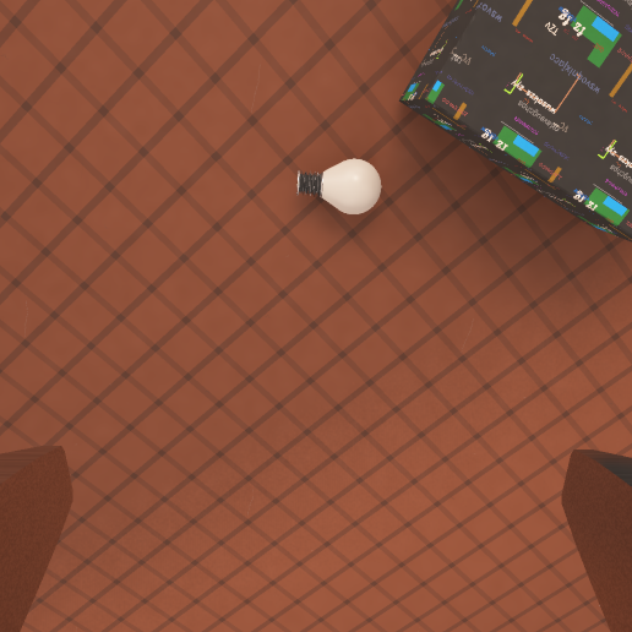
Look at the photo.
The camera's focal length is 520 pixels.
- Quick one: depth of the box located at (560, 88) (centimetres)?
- About 23.0 cm.
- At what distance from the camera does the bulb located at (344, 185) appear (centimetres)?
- About 27.8 cm.
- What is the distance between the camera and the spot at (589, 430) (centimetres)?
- About 37.5 cm.
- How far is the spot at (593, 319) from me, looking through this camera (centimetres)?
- About 34.3 cm.
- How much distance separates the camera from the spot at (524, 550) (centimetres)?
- About 41.5 cm.
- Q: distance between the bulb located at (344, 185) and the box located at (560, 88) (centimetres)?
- About 10.9 cm.
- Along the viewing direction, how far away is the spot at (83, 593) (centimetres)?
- About 41.6 cm.
